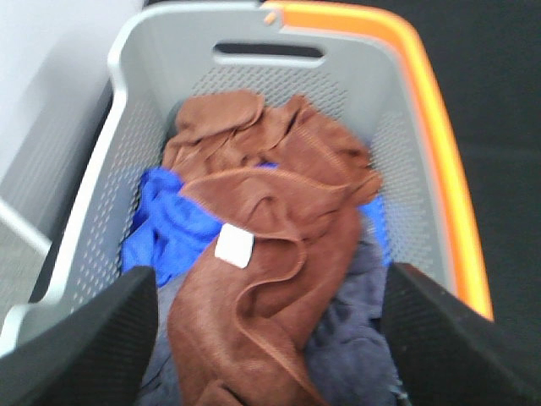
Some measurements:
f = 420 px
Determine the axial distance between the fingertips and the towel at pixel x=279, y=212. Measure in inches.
8.9 inches
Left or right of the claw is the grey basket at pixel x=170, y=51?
left
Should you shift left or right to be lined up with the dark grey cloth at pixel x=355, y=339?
right
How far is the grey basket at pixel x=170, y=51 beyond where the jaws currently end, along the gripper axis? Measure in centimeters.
34.5 centimeters
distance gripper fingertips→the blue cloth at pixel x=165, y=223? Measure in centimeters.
28.5 centimeters
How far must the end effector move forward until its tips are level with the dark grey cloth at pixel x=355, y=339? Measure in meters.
0.163 meters
